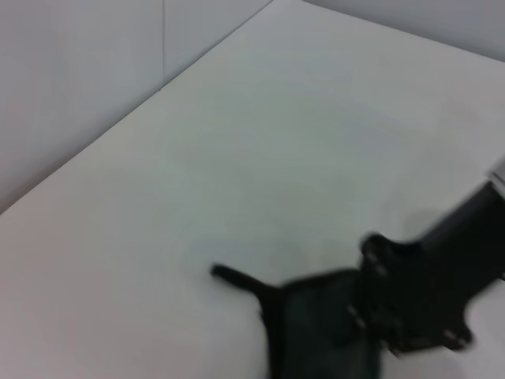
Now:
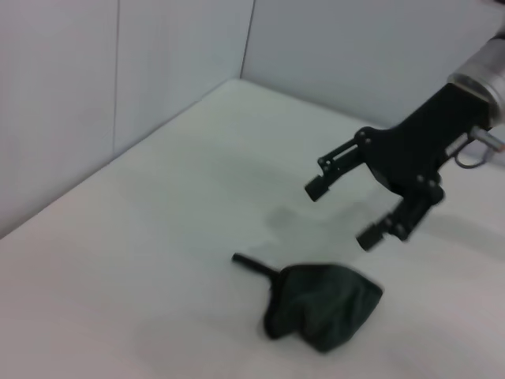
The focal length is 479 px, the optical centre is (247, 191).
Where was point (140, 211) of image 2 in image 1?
[196, 137]
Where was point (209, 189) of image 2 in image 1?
[264, 113]
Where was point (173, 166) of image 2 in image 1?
[226, 91]
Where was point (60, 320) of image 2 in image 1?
[127, 243]
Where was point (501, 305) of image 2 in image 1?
out of view
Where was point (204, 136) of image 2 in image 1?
[256, 57]
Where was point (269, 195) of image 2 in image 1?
[327, 118]
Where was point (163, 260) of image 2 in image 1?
[223, 186]
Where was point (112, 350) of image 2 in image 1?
[180, 272]
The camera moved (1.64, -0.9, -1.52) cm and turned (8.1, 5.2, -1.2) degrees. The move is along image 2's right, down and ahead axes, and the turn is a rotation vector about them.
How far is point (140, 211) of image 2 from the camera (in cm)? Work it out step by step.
Same point in image 1: (196, 137)
Lens distortion: small
With the camera's turn undone = (196, 137) rotated by (-8.1, -5.2, 1.2) degrees = (152, 203)
Disparity in x = 152 - 140 = 12 px
Pixels from centre = 152 - 247 = -95 px
Depth = (focal length * move right - pixels from centre * move ahead) / disparity = (479 * 1.64 - (-95) * (-1.52)) / 12 = (785.56 - 144.4) / 12 = 641.16 / 12 = 53.4 cm
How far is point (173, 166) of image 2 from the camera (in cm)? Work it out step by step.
Same point in image 1: (226, 91)
Lens distortion: small
With the camera's turn undone = (226, 91) rotated by (-8.1, -5.2, 1.2) degrees = (184, 159)
Disparity in x = 184 - 173 = 11 px
Pixels from centre = 184 - 247 = -63 px
Depth = (focal length * move right - pixels from centre * move ahead) / disparity = (479 * 1.64 - (-63) * (-1.52)) / 11 = (785.56 - 95.76) / 11 = 689.8 / 11 = 62.7 cm
